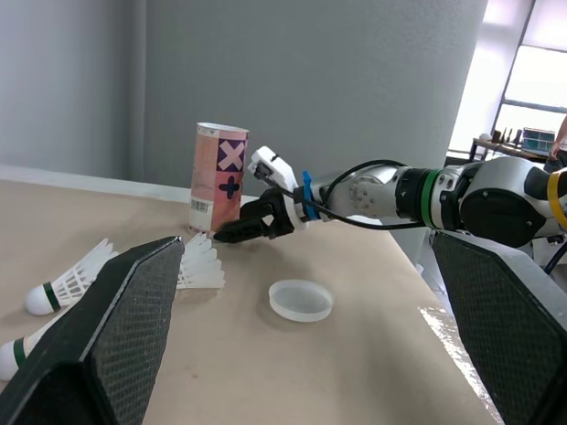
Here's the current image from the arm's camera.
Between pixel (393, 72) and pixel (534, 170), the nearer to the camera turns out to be pixel (534, 170).
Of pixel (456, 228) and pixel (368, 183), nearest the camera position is pixel (456, 228).
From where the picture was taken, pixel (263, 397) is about 0.254 metres away.
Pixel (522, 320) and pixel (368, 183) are 0.359 metres apart.
